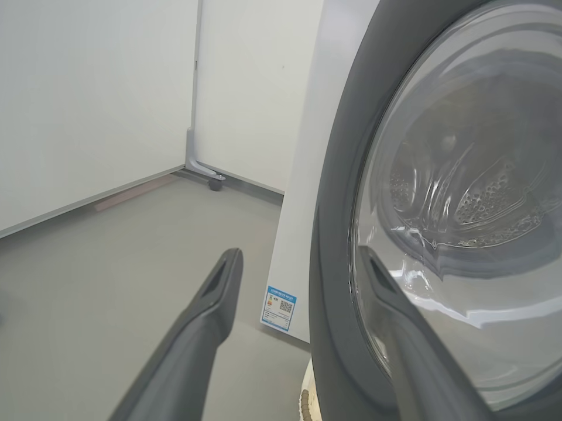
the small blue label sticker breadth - 6cm.
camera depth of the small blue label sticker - 57cm.
